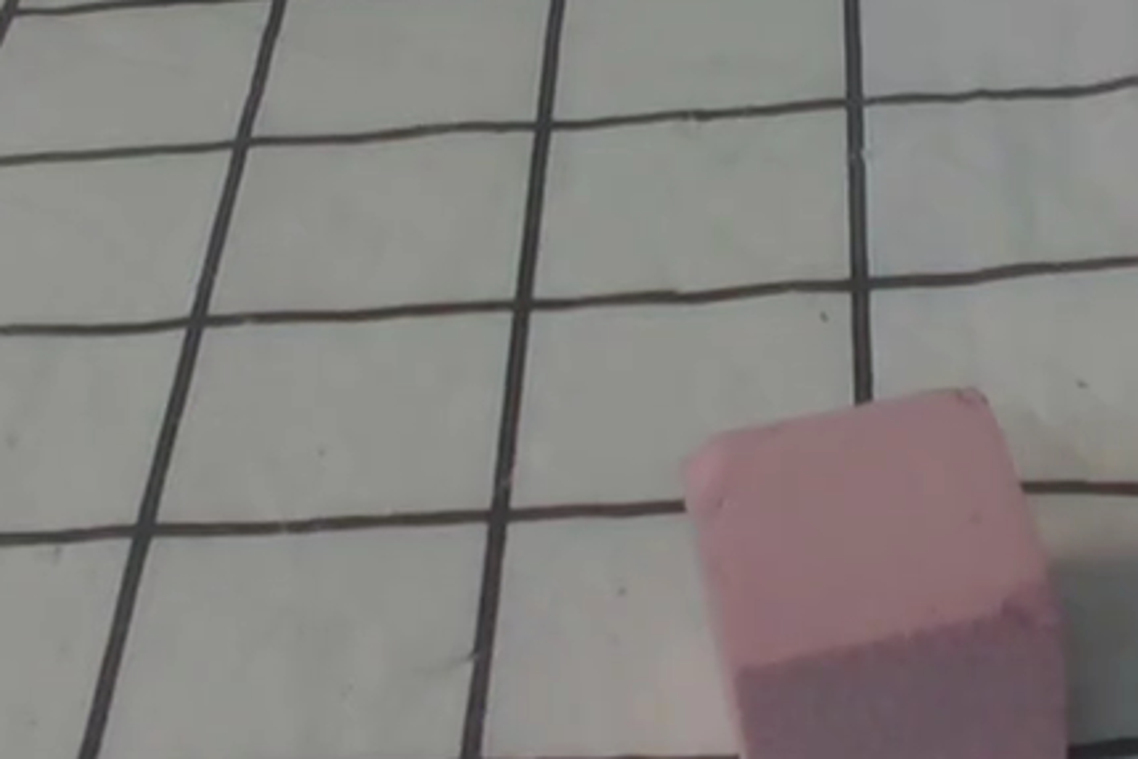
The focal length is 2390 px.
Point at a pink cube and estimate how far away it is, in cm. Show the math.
Location: (858, 514)
Edges: (721, 653), (1050, 584)
Span in the image = √((1050 − 721)² + (653 − 584)²) = 336 px
Physical span ≈ 3.4 cm
Distance = focal length × physical span ÷ span in the image = 2390 × 3.4 ÷ 336 = 24.2 cm
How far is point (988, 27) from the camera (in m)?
0.37
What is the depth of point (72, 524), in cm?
32.5
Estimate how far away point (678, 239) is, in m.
0.35
